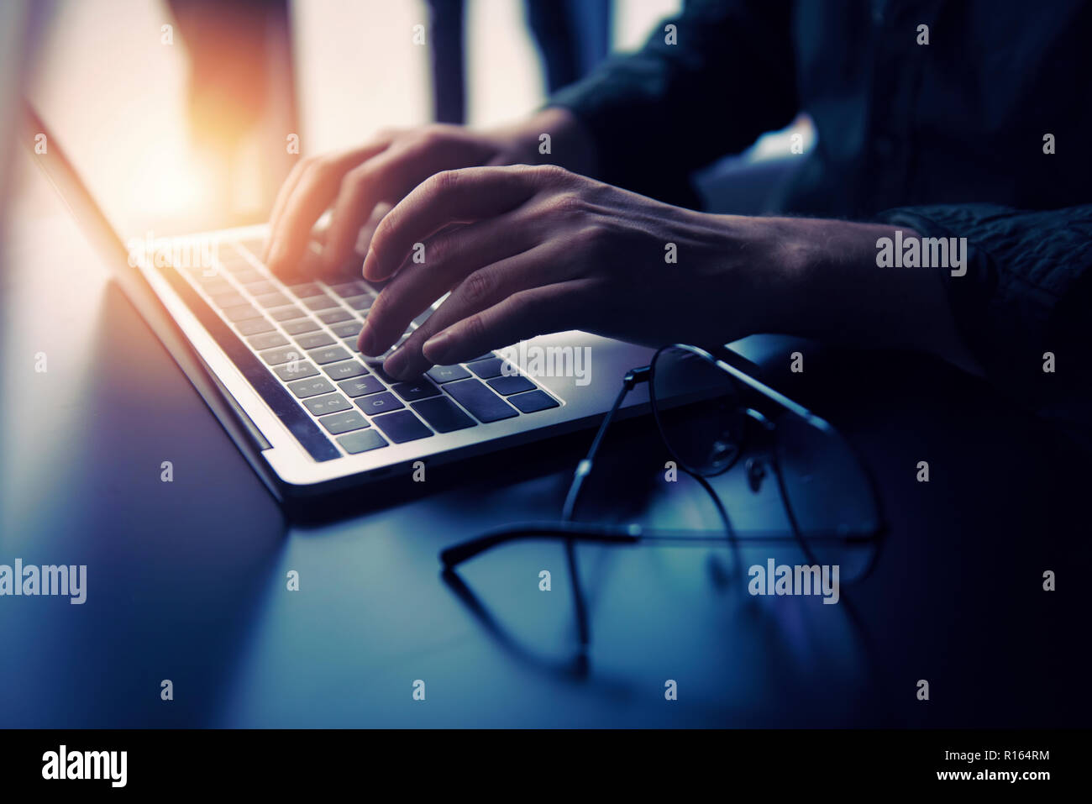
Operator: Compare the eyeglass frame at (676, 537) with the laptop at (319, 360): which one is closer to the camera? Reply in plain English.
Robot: It looks like the eyeglass frame is nearer.
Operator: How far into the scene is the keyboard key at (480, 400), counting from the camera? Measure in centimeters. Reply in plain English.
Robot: Depth: 46.3 centimeters.
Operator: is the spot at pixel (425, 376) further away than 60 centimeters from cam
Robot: no
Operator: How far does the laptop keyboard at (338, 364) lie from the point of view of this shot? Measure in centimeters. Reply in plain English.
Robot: Around 50.2 centimeters.
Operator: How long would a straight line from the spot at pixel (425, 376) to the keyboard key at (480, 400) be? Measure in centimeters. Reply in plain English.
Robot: Close to 3.6 centimeters.
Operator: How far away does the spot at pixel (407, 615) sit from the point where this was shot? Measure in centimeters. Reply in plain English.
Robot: Somewhere near 36.4 centimeters.
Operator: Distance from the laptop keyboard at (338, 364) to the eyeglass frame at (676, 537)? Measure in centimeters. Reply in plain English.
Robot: Estimated: 19.8 centimeters.
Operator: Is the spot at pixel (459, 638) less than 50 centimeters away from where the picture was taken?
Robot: yes
